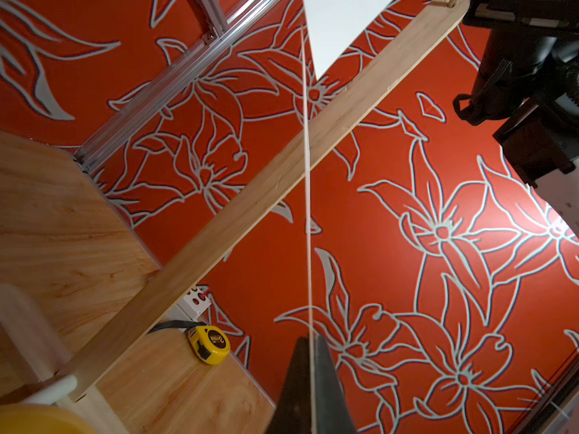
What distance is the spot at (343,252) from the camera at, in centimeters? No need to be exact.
52

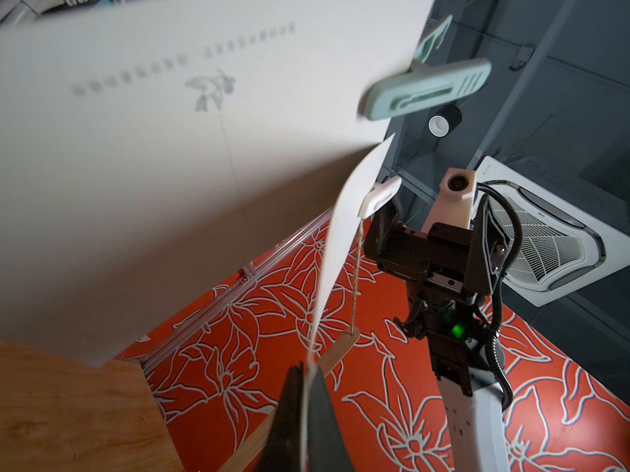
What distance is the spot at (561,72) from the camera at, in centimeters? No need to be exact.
190

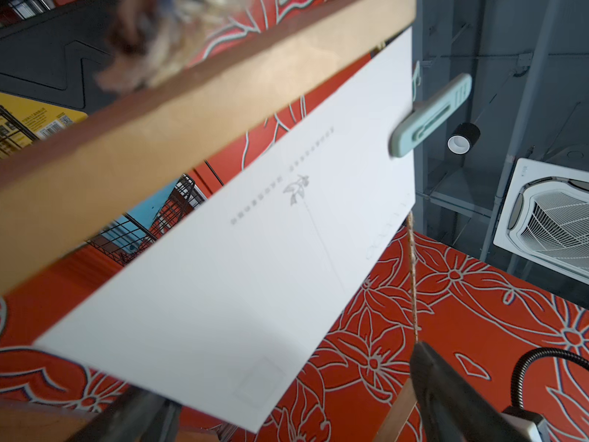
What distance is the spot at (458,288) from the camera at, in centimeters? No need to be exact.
81

